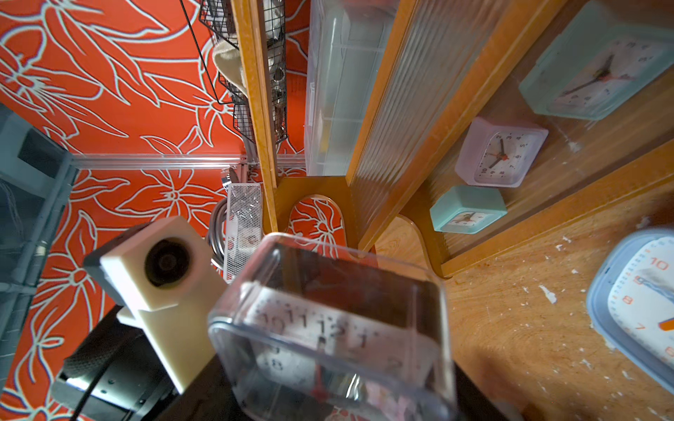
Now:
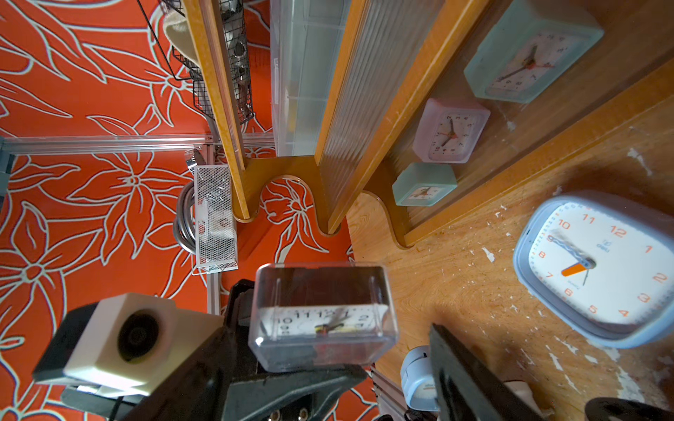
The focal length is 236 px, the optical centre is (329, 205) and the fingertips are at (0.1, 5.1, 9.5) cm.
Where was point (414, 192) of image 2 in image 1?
[456, 217]
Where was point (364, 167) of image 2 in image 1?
[403, 186]
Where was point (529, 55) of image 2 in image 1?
[603, 65]
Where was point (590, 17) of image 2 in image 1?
out of view
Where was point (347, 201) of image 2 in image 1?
[382, 222]
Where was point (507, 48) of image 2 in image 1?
[576, 59]
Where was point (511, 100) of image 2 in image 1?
[578, 116]
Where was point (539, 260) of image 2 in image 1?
[623, 306]
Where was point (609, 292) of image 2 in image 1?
out of view
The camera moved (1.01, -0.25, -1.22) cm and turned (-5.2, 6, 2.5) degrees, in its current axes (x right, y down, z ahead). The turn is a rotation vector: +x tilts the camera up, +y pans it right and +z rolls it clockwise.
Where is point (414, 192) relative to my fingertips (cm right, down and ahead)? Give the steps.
Same point in image 1: (456, 217)
Lens distortion: small
With the camera's turn undone = (456, 217) rotated by (5.2, -6, -2.5) degrees = (426, 191)
Shift in x = 426 − 414 = 12 px
Pixels from centre = 426 − 329 = 97 px
Depth = (focal length × move right − pixels from centre × move ahead) / shift = (236 × 1.01 − 97 × (-1.22)) / 12 = (238.36 − (-118.34)) / 12 = 356.7 / 12 = 29.7 cm
Right of the camera = (x − centre x) × depth / focal length = (414 − 329) × 29.7 / 236 = 10.7 cm
Down from the camera = (y − centre y) × depth / focal length = (192 − 205) × 29.7 / 236 = -1.6 cm
From the fingertips = (right, down, depth) − fingertips = (10.7, -1.6, 29.7) − (0.1, 5.1, 9.5) = (10.6, -6.7, 20.2) cm
Would closing now pinch that exact spot? no
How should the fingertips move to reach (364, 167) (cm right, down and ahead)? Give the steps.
Same point in image 1: (403, 186)
Lens distortion: small
With the camera's turn undone = (403, 186) rotated by (5.2, -6, -2.5) degrees = (376, 162)
Shift in x = 376 − 364 = 12 px
Pixels from centre = 376 − 329 = 47 px
Depth = (focal length × move right − pixels from centre × move ahead) / shift = (236 × 1.01 − 47 × (-1.22)) / 12 = (238.36 − (-57.34)) / 12 = 295.7 / 12 = 24.6 cm
Right of the camera ≈ 3.6 cm
Down from the camera ≈ -3.7 cm
From the fingertips = (right, down, depth) − fingertips = (3.6, -3.7, 24.6) − (0.1, 5.1, 9.5) = (3.5, -8.8, 15.1) cm
Would closing now pinch that exact spot? no
